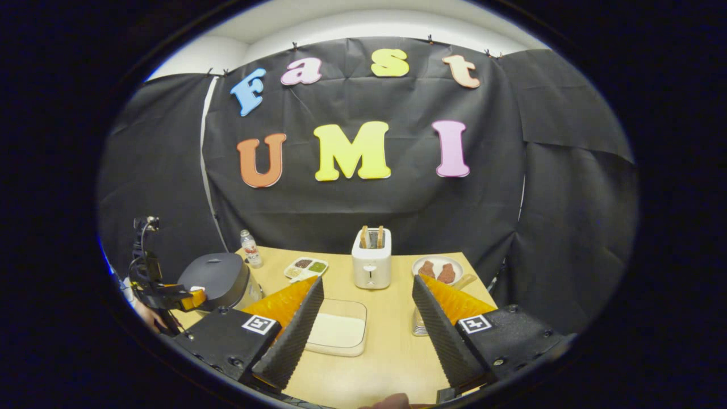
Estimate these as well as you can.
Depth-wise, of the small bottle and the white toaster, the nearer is the white toaster.
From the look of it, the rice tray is 37.9 cm from the camera.
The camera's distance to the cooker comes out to 32.3 cm.
